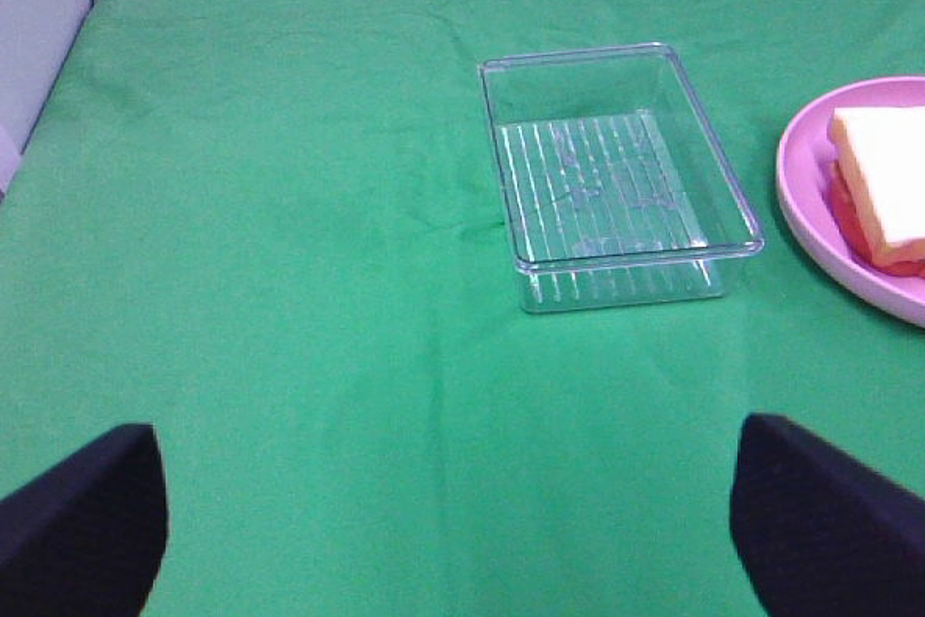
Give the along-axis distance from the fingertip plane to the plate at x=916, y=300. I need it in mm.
Approximately 268 millimetres
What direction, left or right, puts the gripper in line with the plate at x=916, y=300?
Right
